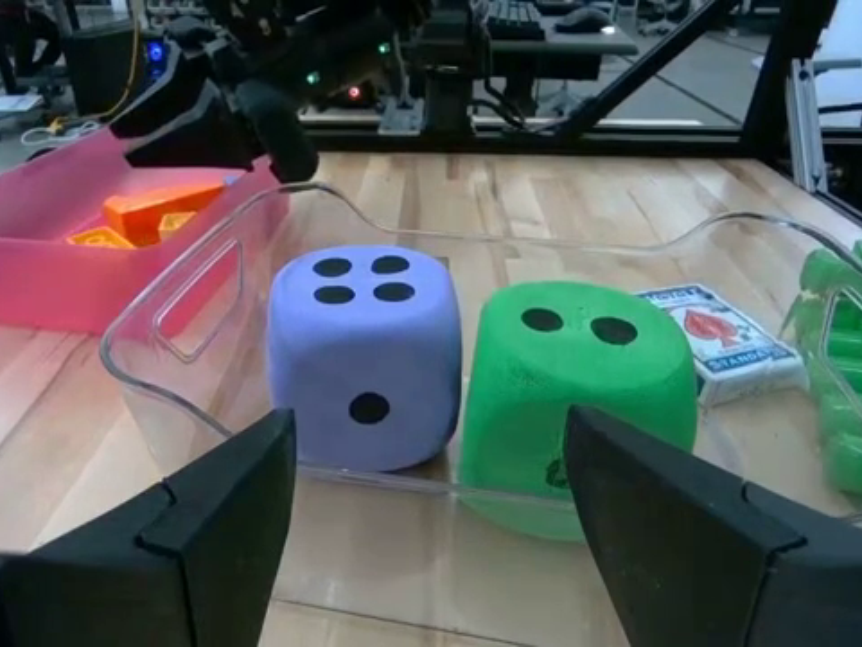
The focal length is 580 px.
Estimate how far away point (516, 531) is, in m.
0.243
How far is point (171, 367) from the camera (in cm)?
33.9
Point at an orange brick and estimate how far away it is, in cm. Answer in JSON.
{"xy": [135, 212], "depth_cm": 46.5}
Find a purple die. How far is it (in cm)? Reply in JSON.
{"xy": [363, 335], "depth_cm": 23.1}
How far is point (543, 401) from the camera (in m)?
0.202
